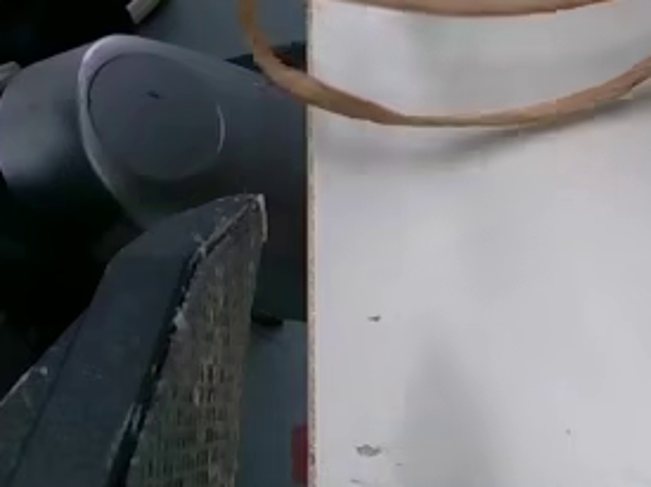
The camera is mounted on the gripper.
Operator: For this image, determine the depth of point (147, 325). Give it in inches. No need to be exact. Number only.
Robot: 3
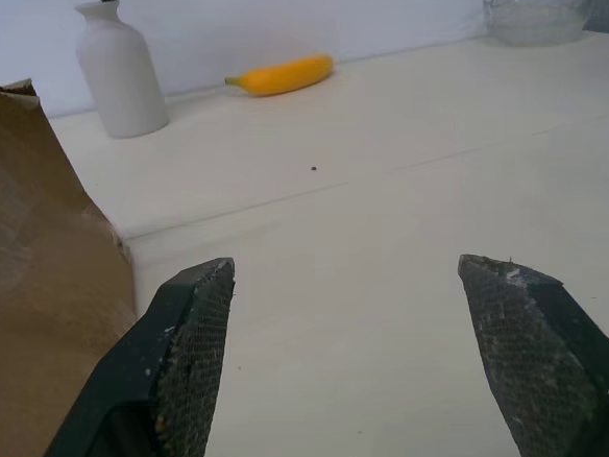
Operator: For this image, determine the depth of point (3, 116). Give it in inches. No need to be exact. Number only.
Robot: 8
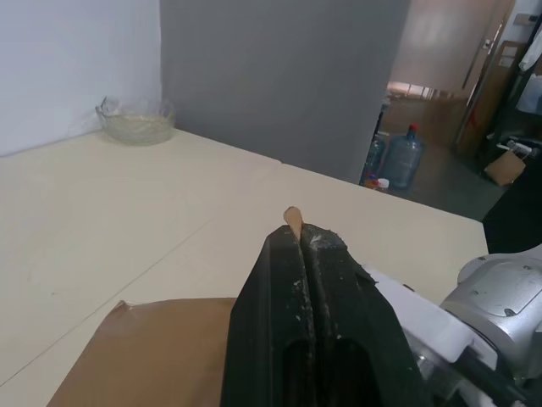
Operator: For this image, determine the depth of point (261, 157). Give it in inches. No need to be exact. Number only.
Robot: 30
